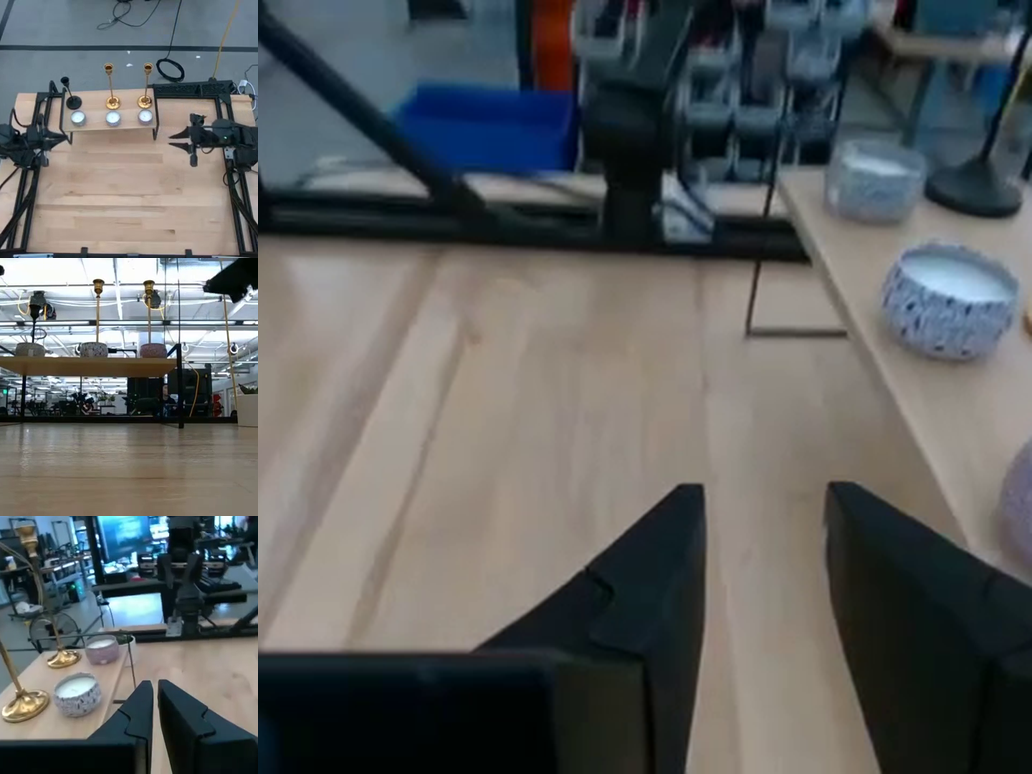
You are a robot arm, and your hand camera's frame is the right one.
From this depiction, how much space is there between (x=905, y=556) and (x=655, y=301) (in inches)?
21.94

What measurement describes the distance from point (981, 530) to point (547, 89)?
8.609ft

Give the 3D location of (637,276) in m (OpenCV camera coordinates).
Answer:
(-0.006, -0.105, 0.661)

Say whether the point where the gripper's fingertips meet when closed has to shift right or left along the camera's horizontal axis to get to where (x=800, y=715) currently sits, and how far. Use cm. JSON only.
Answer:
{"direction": "right", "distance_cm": 5.9}

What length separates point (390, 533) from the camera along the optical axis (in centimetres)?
41.3

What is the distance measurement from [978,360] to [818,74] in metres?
2.007

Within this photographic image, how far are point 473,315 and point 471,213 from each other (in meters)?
0.129

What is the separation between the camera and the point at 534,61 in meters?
2.532

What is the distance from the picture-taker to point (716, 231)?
0.695 metres

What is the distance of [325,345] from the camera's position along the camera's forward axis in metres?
0.553

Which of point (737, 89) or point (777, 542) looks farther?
point (737, 89)

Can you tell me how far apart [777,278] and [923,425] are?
1.327 feet

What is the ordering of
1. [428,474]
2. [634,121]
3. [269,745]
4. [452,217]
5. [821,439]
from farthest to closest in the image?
[452,217], [634,121], [821,439], [428,474], [269,745]

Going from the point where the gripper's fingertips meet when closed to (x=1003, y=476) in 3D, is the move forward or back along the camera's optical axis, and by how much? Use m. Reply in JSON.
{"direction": "forward", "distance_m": 0.155}

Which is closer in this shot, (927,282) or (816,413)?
(927,282)

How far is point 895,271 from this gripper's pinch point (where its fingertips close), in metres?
0.248

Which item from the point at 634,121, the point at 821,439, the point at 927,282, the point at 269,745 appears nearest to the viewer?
the point at 269,745

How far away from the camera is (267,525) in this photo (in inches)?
16.39

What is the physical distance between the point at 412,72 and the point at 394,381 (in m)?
3.344

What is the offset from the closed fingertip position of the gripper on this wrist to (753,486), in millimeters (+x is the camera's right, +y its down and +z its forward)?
(54, 47, 347)

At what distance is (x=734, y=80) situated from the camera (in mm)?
2103

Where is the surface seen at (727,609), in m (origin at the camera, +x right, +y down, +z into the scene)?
(0.046, 0.123, 0.381)

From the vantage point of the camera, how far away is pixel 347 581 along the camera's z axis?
388 millimetres

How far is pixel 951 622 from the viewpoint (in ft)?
0.203

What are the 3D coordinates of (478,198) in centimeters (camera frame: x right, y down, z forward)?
(-15.5, -17.7, 66.6)

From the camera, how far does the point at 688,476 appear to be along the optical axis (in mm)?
460

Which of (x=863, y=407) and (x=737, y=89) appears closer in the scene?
(x=863, y=407)
